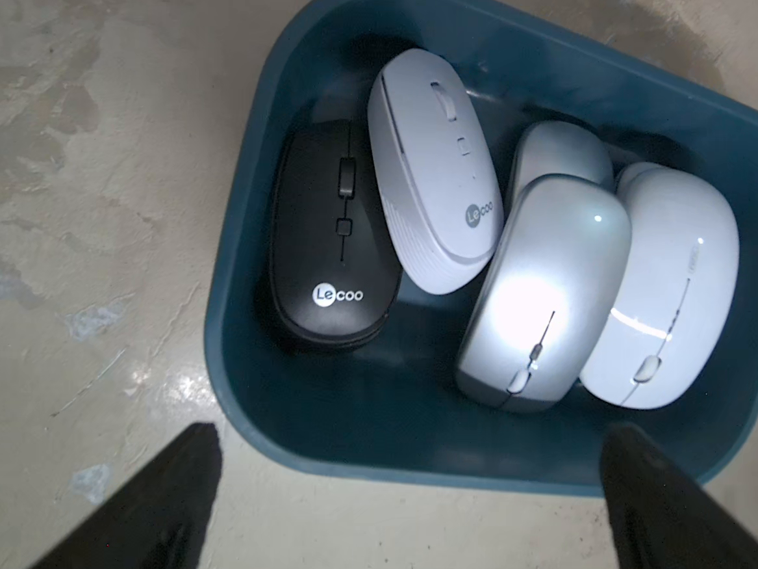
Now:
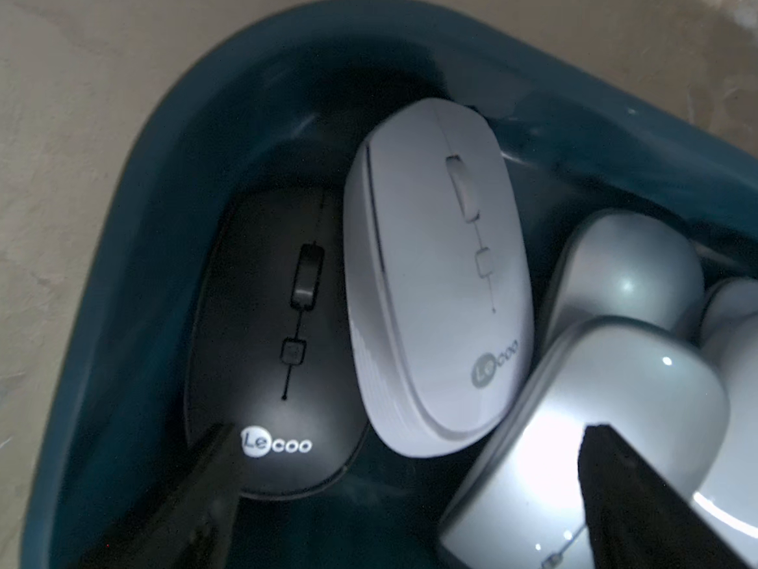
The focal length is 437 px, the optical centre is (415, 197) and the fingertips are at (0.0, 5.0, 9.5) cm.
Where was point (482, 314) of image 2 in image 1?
[466, 178]
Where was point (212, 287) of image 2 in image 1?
[281, 195]
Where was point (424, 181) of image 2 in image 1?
[419, 95]
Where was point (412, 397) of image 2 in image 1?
[430, 231]
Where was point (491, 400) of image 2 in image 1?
[481, 239]
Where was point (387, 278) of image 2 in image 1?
[405, 154]
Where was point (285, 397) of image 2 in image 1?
[342, 259]
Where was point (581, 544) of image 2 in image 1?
[553, 331]
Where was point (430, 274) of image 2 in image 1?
[431, 151]
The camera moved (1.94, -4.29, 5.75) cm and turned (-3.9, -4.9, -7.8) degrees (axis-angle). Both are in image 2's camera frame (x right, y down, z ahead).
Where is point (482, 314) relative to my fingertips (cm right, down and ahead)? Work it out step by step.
Match in image 1: (466, 178)
Lens distortion: small
Corrected for the turn = (466, 178) rotated by (3.9, 4.9, 7.8) degrees = (509, 157)
Shift in y = 157 - 314 = -157 px
Pixels from centre = 157 - 197 = -40 px
Depth = (focal length × move down - pixels from centre × move ahead) / shift = (437 × (-4.29) - (-40) × 5.75) / (-157) = (-1874.73 - (-230)) / (-157) = -1644.73 / (-157) = 10.5 cm
Right of the camera ≈ 1.6 cm
Down from the camera ≈ 2.6 cm
Offset = (right, down, depth) - fingertips = (1.6, 2.6, 10.5) - (0.0, 5.0, 9.5) = (1.6, -2.4, 1.0) cm
Between the fingers? no
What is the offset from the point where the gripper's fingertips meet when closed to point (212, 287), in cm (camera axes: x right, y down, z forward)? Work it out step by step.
Match in image 1: (281, 195)
Lens distortion: small
Corrected for the turn = (281, 195) rotated by (3.9, 4.9, 7.8) degrees = (324, 150)
Shift in y = 150 - 287 = -137 px
Pixels from centre = 150 - 197 = -47 px
Depth = (focal length × move down - pixels from centre × move ahead) / shift = (437 × (-4.29) - (-47) × 5.75) / (-137) = (-1874.73 - (-270.25)) / (-137) = -1604.48 / (-137) = 11.7 cm
Right of the camera ≈ -5.4 cm
Down from the camera ≈ 2.2 cm
Offset = (right, down, depth) - fingertips = (-5.4, 2.2, 11.7) - (0.0, 5.0, 9.5) = (-5.4, -2.8, 2.2) cm
Between the fingers? no
